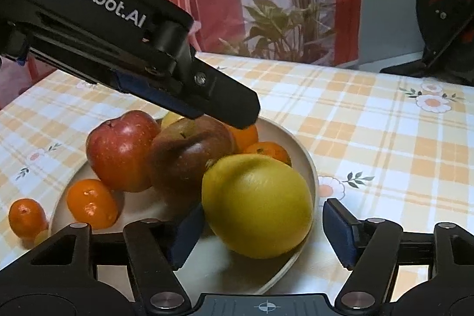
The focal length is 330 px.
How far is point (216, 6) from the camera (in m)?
0.744
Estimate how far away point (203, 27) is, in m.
0.758
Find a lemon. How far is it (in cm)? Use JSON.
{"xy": [257, 202], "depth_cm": 12.8}
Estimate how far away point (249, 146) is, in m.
0.229
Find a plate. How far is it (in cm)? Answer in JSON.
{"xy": [212, 267], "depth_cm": 18.6}
